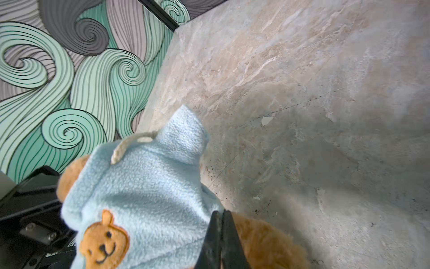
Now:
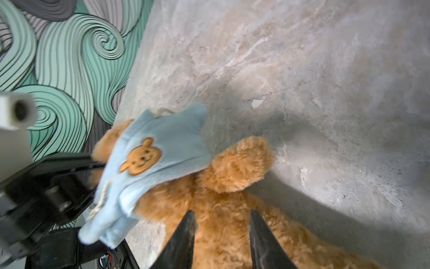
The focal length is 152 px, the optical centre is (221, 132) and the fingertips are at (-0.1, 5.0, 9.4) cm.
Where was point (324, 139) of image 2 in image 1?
[341, 156]
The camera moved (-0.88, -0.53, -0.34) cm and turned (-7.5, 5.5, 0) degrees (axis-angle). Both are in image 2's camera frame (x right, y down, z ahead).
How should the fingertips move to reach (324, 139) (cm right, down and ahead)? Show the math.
In image 1: (341, 156)
Lens distortion: small
Without the rotation = (341, 156) rotated by (7.5, -5.5, 0) degrees = (318, 135)
Disparity in x = 318 − 324 = -6 px, too small to triangulate
Depth ≈ 18.8 cm
Right of the camera = (x − centre x) × depth ÷ focal length = (324 − 221) × 18.8 ÷ 152 = 12.7 cm
Down from the camera = (y − centre y) × depth ÷ focal length = (139 − 132) × 18.8 ÷ 152 = 0.9 cm
Offset = (right, down, depth) − fingertips = (12.7, 0.9, 18.8) − (-0.1, 5.0, 9.4) = (12.8, -4.1, 9.4) cm
Would closing now pinch that exact spot? no
